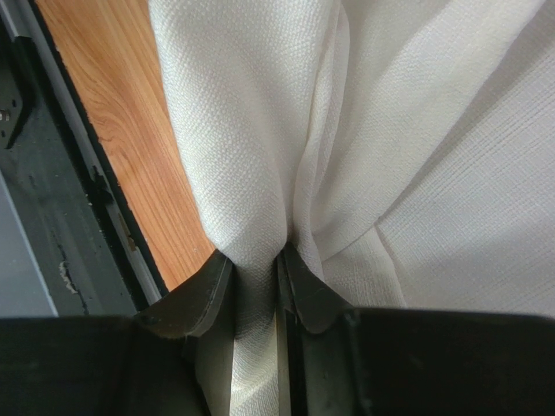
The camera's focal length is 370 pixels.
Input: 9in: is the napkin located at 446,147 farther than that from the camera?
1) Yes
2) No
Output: 2
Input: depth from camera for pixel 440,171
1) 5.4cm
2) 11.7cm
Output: 2
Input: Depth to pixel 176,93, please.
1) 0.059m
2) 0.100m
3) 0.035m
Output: 2
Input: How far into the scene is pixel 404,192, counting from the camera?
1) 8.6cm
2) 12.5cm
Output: 2
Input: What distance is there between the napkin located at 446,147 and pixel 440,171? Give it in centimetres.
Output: 0.8cm.
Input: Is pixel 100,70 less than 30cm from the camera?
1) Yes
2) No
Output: 1
